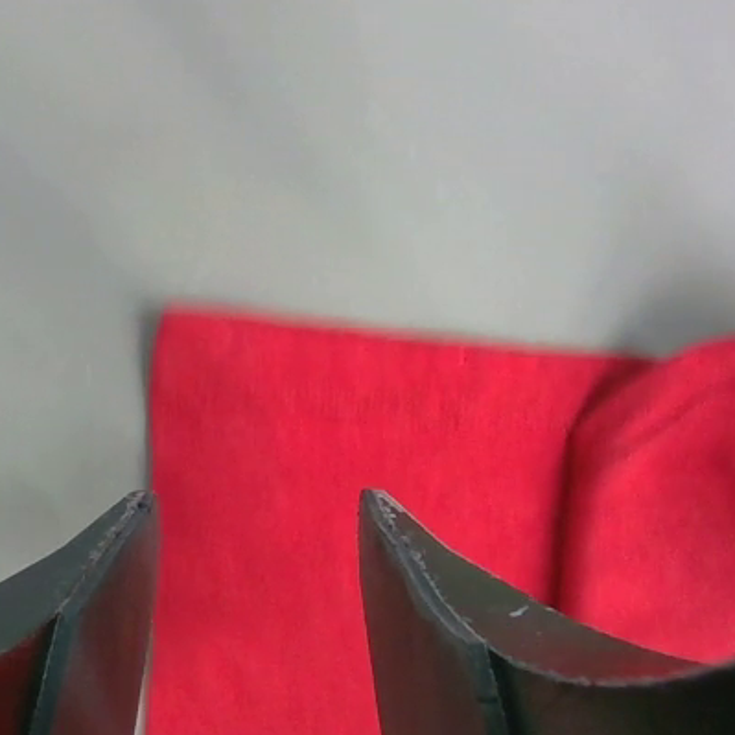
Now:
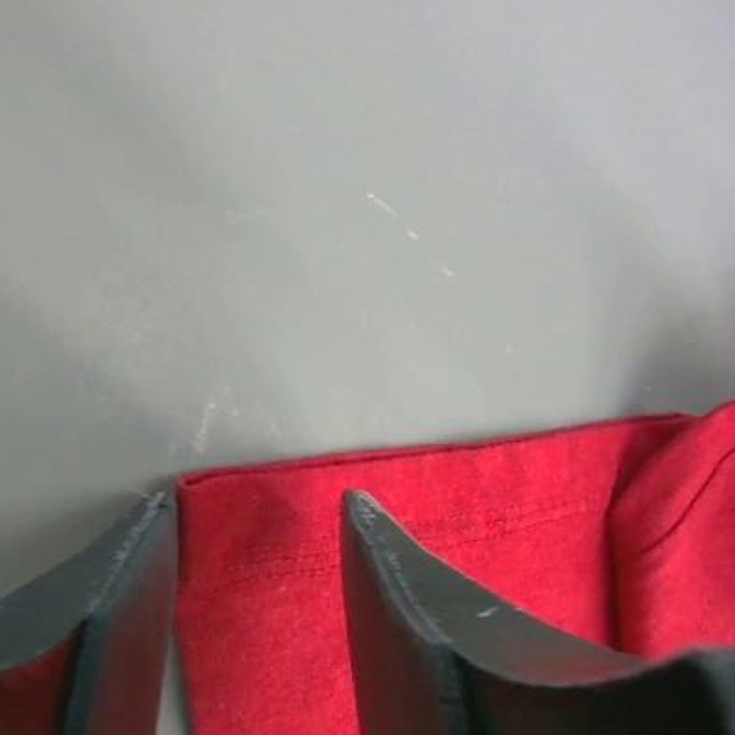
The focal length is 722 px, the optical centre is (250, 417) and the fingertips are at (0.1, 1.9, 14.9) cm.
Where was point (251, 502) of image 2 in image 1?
[222, 350]
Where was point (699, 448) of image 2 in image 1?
[665, 383]
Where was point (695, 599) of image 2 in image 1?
[647, 524]
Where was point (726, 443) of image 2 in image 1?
[696, 384]
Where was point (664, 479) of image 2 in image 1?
[627, 407]
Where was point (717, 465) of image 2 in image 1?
[684, 403]
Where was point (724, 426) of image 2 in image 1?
[695, 369]
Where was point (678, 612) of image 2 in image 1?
[626, 532]
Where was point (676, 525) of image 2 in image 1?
[636, 453]
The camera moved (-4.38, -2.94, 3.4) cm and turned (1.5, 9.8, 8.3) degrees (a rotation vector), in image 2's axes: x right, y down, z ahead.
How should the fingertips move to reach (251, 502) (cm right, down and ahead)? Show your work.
Same point in image 1: (222, 350)
Lens distortion: small
Without the rotation = (222, 350) rotated by (-1.5, -9.8, -8.3) degrees = (89, 382)
Shift in x = 89 - 251 = -162 px
Pixels from centre = 89 - 250 = -161 px
Depth = (focal length * move right - pixels from centre * move ahead) / shift = (722 * (-4.38) - (-161) * 3.4) / (-162) = (-3162.36 - (-547.4)) / (-162) = -2614.96 / (-162) = 16.1 cm
Right of the camera = (x - centre x) * depth / focal length = (251 - 250) * 16.1 / 722 = 0.0 cm
Down from the camera = (y - centre y) * depth / focal length = (502 - 417) * 16.1 / 722 = 1.9 cm
Offset = (right, down, depth) - fingertips = (0.0, 1.9, 16.1) - (0.1, 1.9, 14.9) = (-0.1, 0.0, 1.2) cm
Between the fingers? maybe
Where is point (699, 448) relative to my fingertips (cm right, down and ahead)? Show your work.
Same point in image 1: (665, 383)
Lens distortion: small
Without the rotation = (665, 383) rotated by (-1.5, -9.8, -8.3) degrees = (507, 357)
Shift in x = 507 - 699 = -192 px
Pixels from centre = 507 - 250 = 257 px
Depth = (focal length * move right - pixels from centre * move ahead) / shift = (722 * (-4.38) - 257 * 3.4) / (-192) = (-3162.36 - 873.8) / (-192) = -4036.16 / (-192) = 21.0 cm
Right of the camera = (x - centre x) * depth / focal length = (699 - 250) * 21.0 / 722 = 13.1 cm
Down from the camera = (y - centre y) * depth / focal length = (448 - 417) * 21.0 / 722 = 0.9 cm
Offset = (right, down, depth) - fingertips = (13.1, 0.9, 21.0) - (0.1, 1.9, 14.9) = (13.0, -1.0, 6.1) cm
Between the fingers? no
